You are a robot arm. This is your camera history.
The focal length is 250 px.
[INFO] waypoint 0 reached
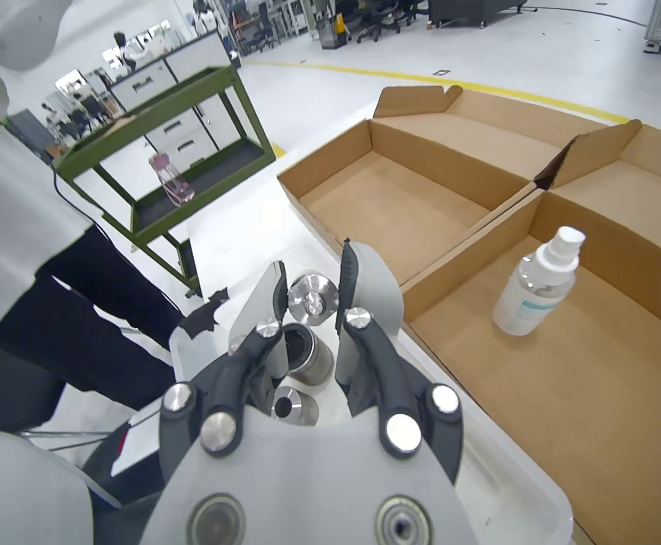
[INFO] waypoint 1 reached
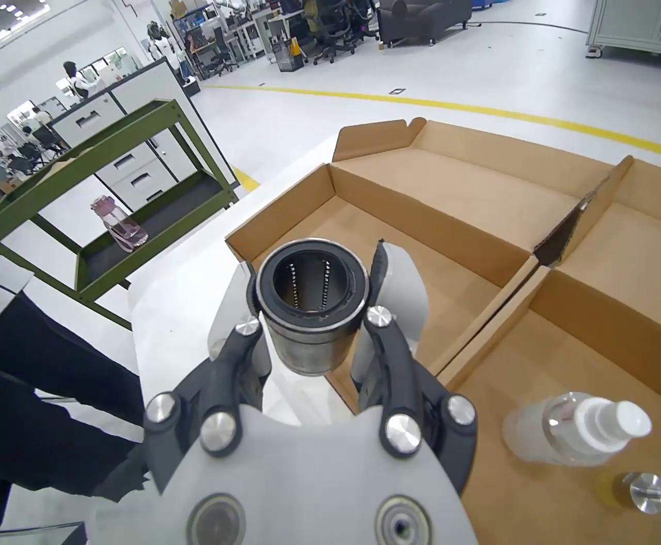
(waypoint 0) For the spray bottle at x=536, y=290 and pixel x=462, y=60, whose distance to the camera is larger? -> pixel x=462, y=60
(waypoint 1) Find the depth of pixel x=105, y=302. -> about 164 cm
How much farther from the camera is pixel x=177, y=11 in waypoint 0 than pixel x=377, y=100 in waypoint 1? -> 219 cm
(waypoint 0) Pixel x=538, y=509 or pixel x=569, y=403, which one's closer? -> pixel x=538, y=509
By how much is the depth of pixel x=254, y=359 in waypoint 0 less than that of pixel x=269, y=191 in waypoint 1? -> 46 cm
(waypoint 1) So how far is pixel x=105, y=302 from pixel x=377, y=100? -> about 269 cm
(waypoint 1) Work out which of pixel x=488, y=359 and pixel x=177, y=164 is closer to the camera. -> pixel x=488, y=359
